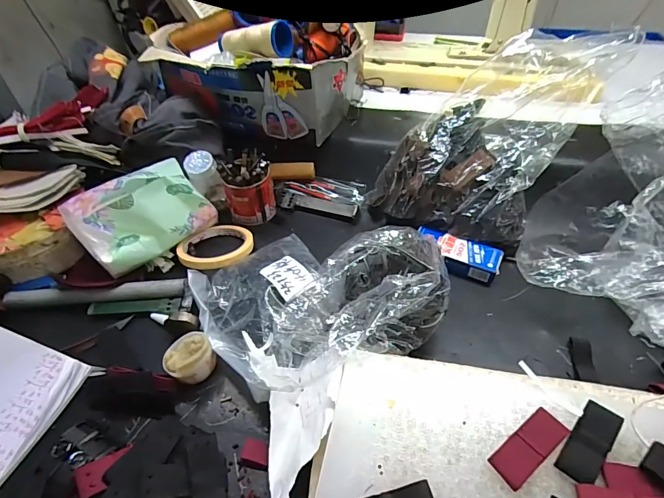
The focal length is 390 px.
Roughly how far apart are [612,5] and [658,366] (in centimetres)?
209.7

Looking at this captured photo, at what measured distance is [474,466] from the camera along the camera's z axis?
28.6 centimetres

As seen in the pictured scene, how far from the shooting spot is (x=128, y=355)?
0.412m

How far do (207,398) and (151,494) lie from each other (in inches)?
3.54

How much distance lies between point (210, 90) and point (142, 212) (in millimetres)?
195

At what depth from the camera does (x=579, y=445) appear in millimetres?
286

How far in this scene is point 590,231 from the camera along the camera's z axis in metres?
0.486

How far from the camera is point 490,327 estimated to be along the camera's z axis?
0.422 m

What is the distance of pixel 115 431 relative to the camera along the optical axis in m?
0.350

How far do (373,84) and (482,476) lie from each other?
1.981ft

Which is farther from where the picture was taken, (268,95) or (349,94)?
(349,94)

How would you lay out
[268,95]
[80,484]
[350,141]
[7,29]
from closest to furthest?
[80,484], [268,95], [350,141], [7,29]

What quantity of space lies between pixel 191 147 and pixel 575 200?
1.609 ft

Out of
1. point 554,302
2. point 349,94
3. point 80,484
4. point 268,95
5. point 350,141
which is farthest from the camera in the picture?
point 349,94

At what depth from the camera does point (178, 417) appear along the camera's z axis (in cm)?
35.5

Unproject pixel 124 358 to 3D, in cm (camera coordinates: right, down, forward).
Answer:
(-21.8, 11.5, 40.8)

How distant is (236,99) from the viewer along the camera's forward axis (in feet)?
1.702

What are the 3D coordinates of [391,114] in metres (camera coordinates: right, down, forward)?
(0.095, -0.216, 0.624)

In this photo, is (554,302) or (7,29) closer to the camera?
(554,302)

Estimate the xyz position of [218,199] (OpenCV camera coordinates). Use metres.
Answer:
(-0.169, -0.074, 0.579)

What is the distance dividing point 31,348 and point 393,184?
439 millimetres

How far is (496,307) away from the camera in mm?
439

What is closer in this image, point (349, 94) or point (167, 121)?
point (167, 121)
